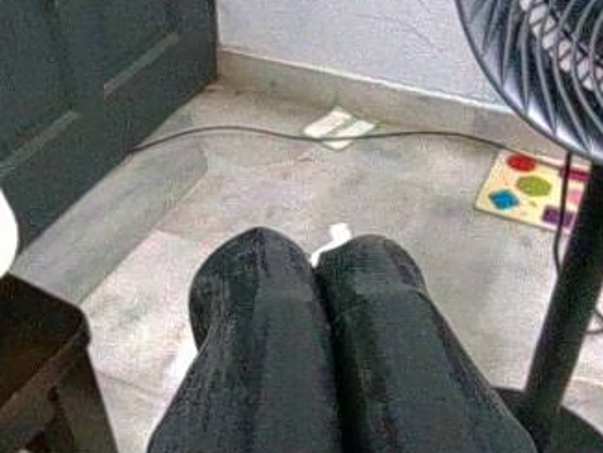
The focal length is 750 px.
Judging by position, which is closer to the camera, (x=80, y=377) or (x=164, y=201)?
(x=80, y=377)

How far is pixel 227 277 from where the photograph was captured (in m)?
0.08

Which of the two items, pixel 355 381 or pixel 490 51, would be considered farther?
pixel 490 51

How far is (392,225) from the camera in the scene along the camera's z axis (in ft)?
4.12

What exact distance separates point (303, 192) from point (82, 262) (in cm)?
39.3

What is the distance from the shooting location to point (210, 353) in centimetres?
7.3

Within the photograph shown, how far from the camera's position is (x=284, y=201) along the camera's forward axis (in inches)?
51.22

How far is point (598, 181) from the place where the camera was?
24.52 inches

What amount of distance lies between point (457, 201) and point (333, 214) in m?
0.21

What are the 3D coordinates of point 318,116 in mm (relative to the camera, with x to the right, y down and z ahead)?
(29, -213, 1490)

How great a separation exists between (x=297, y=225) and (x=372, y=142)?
0.884 feet

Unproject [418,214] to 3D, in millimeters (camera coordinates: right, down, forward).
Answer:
(191, -17, 1276)

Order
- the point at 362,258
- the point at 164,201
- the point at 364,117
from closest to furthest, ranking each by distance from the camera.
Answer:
the point at 362,258 → the point at 164,201 → the point at 364,117

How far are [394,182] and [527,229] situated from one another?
9.35 inches

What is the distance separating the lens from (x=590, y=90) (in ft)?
1.51

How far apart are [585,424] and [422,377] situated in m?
0.96

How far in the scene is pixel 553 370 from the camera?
74.5 cm

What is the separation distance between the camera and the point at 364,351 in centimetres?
7.3

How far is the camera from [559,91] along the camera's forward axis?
1.532 feet

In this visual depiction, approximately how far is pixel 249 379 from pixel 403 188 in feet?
4.18

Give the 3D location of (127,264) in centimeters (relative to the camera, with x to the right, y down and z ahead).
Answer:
(-27.9, 6.3, 118.6)

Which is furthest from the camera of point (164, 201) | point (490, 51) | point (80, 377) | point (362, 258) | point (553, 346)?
point (164, 201)

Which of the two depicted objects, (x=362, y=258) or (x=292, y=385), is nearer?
(x=292, y=385)
